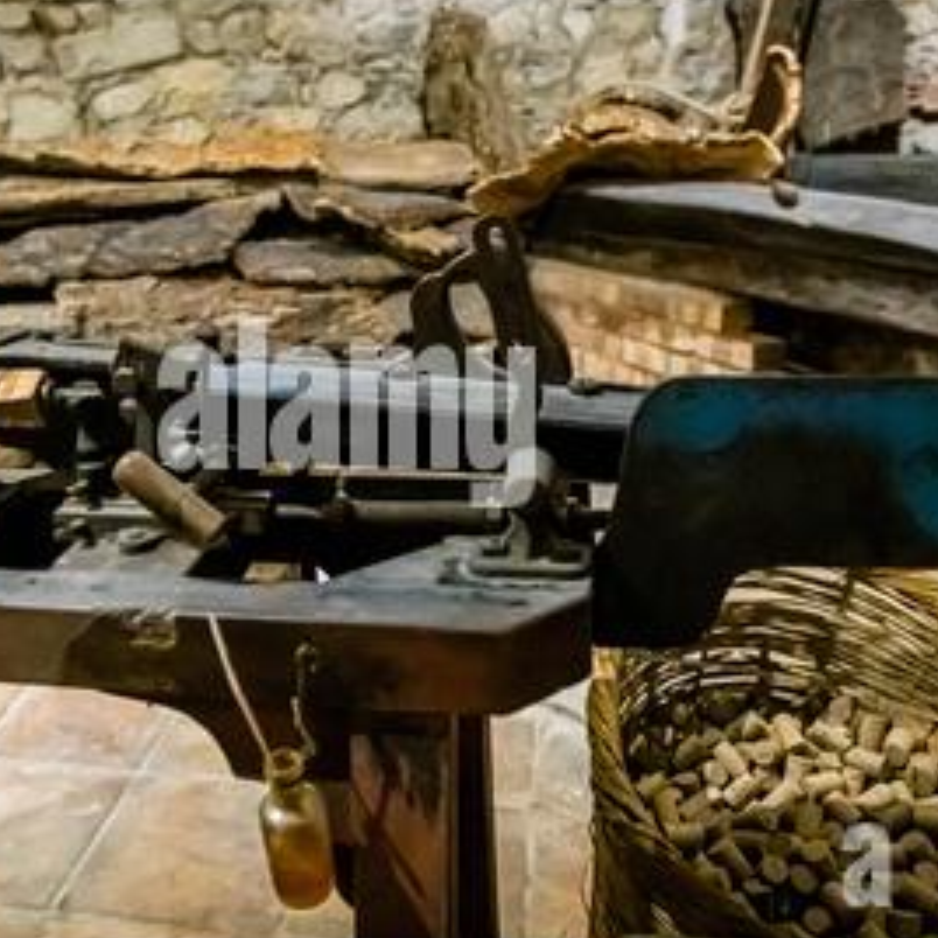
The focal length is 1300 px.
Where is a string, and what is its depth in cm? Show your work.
Location: (236, 687)
Edges: (211, 617), (267, 761)
Apparent size = sqrt((267 - 211)**2 + (761 - 617)**2) = 155 px
Physical size ~ 12.9 cm
Depth = focal length * physical size / apparent size = 1300 * 12.9 / 155 = 108.2 cm
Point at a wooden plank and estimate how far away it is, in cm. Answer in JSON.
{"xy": [806, 229], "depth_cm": 210.3}
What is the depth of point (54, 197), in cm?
327.7
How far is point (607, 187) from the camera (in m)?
2.53
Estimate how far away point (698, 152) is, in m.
2.39
